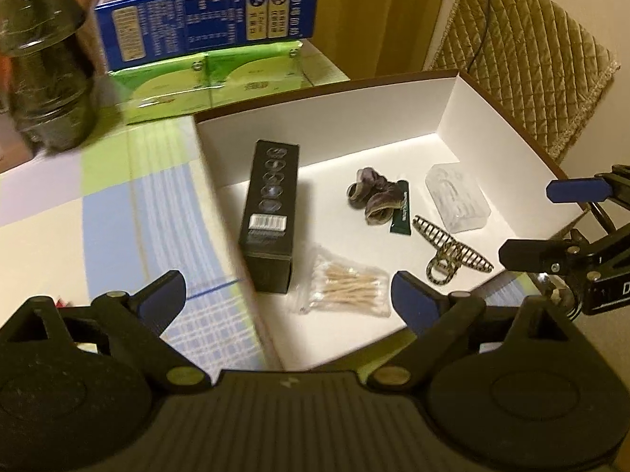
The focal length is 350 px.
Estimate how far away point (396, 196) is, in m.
0.364
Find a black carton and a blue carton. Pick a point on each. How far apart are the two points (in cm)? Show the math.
Black carton: at (266, 242), depth ≈ 27.2 cm
Blue carton: at (147, 28), depth ≈ 36.6 cm
Offset in the image plane ≈ 27.8 cm
Depth offset = 36.6 − 27.2 = 9.4 cm
Straight-line distance = √(offset in the image plane² + depth offset²) = √(27.8² + 9.4²) = 29.3 cm
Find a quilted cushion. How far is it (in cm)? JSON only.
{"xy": [538, 62], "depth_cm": 56.8}
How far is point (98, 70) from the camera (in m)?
0.404
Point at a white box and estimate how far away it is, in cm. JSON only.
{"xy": [405, 124], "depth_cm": 44.0}
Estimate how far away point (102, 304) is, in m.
0.086
